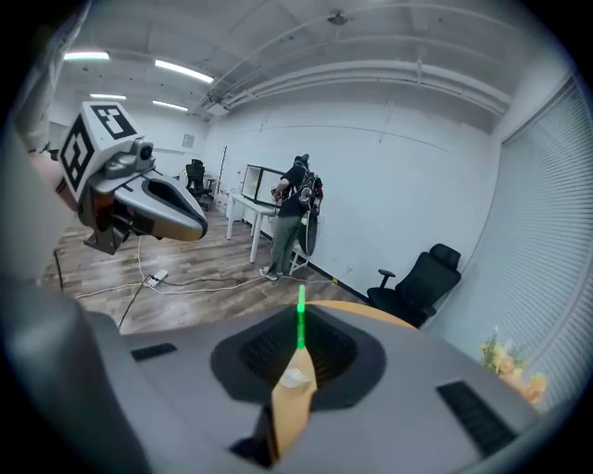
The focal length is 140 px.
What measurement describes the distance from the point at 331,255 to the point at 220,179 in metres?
3.92

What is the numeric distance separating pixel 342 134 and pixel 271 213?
148.8cm

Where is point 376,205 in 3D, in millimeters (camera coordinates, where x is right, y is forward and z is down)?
(918, 1571, -355)

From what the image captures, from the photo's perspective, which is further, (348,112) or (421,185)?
(348,112)

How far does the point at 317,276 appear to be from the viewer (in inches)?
81.57

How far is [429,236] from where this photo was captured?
1.23m

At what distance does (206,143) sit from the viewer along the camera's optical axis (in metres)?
4.68

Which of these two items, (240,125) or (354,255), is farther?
(240,125)

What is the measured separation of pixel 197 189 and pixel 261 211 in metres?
2.34

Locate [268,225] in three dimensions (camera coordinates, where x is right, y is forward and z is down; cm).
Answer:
(-67.0, 277.1, -19.3)

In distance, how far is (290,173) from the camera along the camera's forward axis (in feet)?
4.49

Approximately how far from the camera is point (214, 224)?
8.496 feet

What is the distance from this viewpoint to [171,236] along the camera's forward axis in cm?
11.5

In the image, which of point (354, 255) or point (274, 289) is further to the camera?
point (354, 255)

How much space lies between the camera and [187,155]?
405.6 cm

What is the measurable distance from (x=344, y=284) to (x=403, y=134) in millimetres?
2144

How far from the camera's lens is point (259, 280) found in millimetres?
1602
